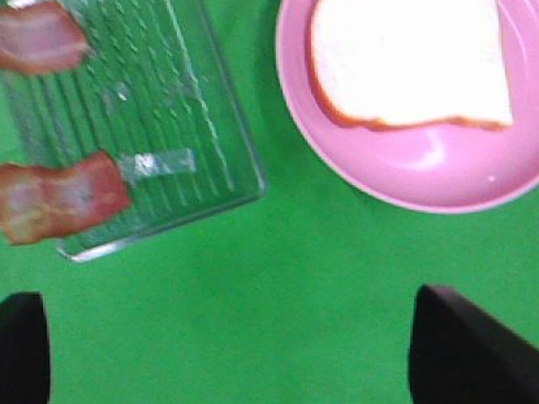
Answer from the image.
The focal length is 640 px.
- Which one, the bacon @ (38, 38) or the white bread slice @ (405, 50), is not the leftmost of the two?
= the white bread slice
- From the camera's view, is it untrue that the white bread slice @ (405, 50) is not to the right of the bacon @ (38, 38)?
= yes
